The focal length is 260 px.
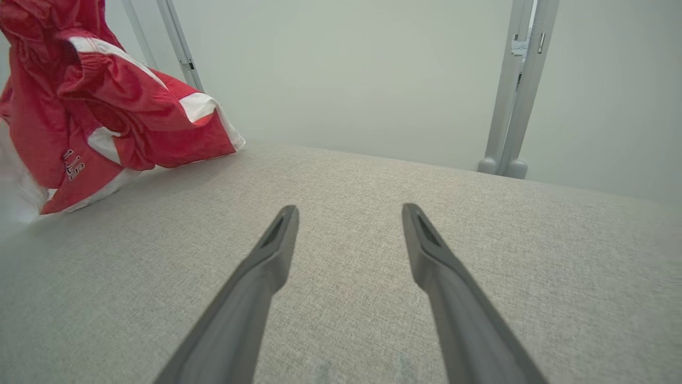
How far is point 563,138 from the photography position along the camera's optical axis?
522 mm

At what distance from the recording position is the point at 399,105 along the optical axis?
2.023 feet

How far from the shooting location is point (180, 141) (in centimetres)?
38.0

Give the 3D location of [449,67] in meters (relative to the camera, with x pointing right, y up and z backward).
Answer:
(0.226, 0.256, -0.538)

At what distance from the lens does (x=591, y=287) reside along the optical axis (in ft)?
0.587

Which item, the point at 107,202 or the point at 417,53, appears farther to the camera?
the point at 417,53

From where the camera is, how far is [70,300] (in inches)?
9.04

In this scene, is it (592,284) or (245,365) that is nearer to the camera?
(245,365)

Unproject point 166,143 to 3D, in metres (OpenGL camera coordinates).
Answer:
(-0.248, 0.068, -0.372)

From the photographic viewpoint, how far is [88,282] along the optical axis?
0.800 feet

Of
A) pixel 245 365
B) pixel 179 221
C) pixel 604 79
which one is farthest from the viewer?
pixel 604 79

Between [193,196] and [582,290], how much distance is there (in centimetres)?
41.0

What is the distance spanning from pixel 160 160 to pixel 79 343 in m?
0.260

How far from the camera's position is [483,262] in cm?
20.5

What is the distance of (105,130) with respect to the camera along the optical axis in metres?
0.334

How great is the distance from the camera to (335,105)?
68.1 cm

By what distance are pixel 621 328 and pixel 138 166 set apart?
0.526 meters

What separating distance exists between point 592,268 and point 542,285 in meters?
0.049

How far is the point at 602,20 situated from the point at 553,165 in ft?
0.901

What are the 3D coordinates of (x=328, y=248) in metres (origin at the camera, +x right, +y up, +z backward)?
(-0.010, -0.052, -0.238)

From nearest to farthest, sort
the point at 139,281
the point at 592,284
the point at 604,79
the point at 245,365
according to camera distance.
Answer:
the point at 245,365 < the point at 592,284 < the point at 139,281 < the point at 604,79

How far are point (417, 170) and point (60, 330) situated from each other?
15.42 inches

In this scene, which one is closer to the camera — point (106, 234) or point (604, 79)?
point (106, 234)
